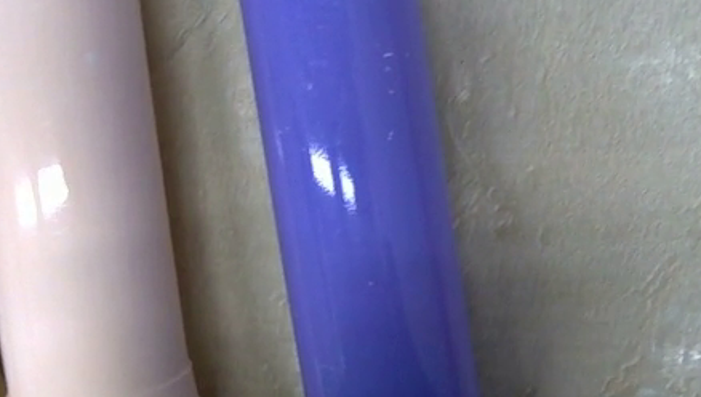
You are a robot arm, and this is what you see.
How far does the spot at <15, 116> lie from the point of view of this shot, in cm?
Roughly 13.6 centimeters.

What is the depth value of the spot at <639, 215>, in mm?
Estimated at 140 millimeters.

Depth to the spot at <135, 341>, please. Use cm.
It's roughly 14.0 centimeters from the lens.

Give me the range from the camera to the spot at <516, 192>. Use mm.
It's roughly 146 millimeters from the lens.

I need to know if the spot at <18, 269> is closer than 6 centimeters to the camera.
no

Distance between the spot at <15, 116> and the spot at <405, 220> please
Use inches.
Around 2.9 inches.

